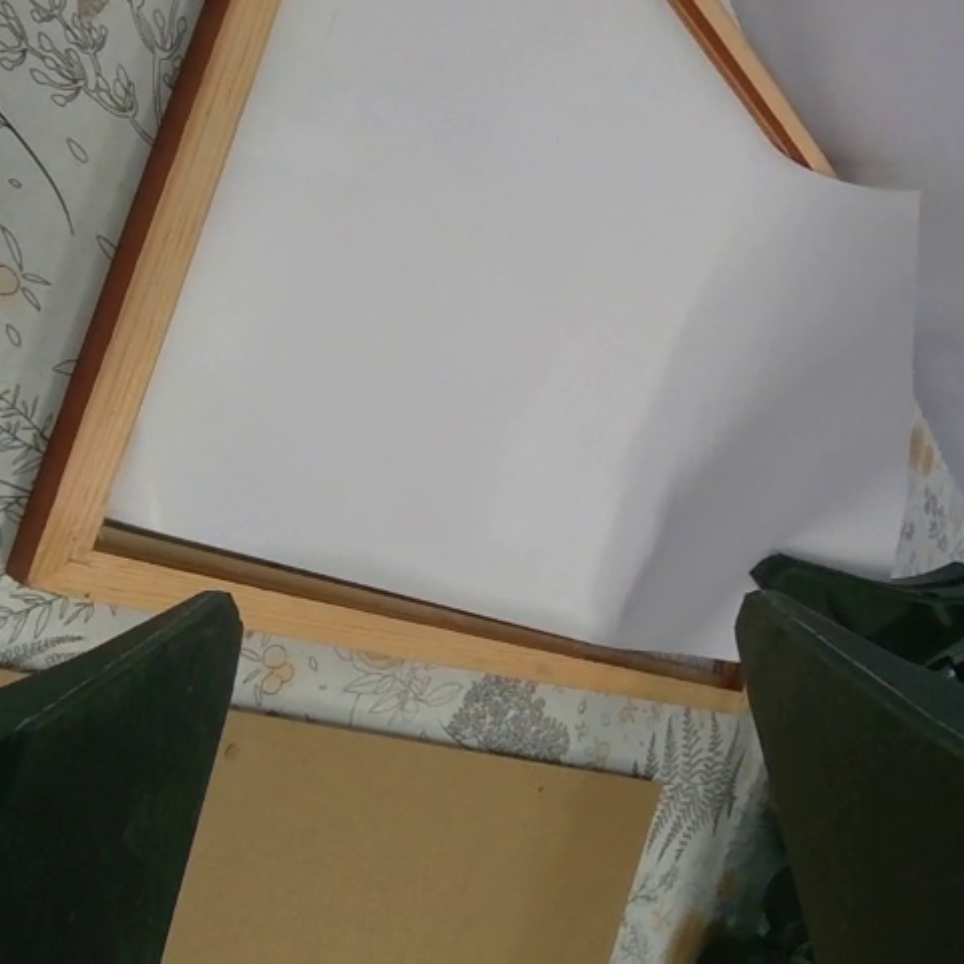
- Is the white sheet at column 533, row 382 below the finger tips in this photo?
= no
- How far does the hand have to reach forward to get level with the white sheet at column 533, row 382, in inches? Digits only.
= 7.9
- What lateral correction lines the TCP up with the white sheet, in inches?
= 0.6 to the right
